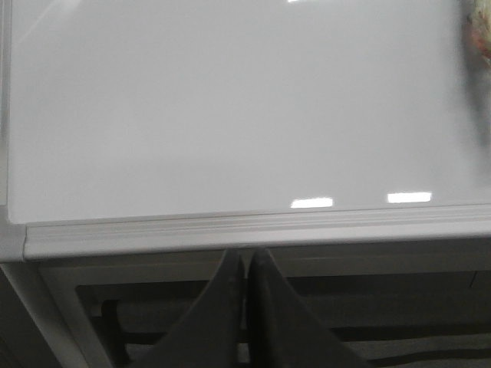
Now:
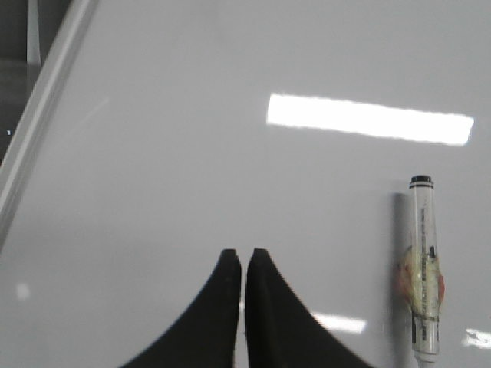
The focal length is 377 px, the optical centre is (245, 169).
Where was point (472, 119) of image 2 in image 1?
out of view
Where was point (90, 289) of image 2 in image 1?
[106, 129]
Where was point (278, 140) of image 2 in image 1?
out of view
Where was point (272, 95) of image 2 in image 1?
out of view
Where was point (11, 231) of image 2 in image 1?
[3, 88]
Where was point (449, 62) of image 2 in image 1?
out of view
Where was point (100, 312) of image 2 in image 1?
[123, 150]
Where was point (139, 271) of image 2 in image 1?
[152, 100]
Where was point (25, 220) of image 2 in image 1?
[14, 74]
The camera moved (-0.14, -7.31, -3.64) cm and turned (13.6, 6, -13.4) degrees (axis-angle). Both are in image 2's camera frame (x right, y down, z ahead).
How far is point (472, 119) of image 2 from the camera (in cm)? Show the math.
Same point in image 1: out of view, so can't triangulate
Depth ≈ 31.0 cm
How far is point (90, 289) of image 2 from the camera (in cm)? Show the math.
Same point in image 1: (106, 129)
Lens distortion: small
Without the rotation = (106, 129) rotated by (-13.6, -6, 13.4) degrees = (64, 181)
Parallax in y = 181 - 289 = -108 px
Pixels from centre = 181 - 169 = 12 px
Depth = (focal length · move down - pixels from centre · move ahead) / parallax = (377 · (-7.31) - 12 · (-3.64)) / (-108) = (-2755.87 - (-43.68)) / (-108) = -2712.19 / (-108) = 25.1 cm
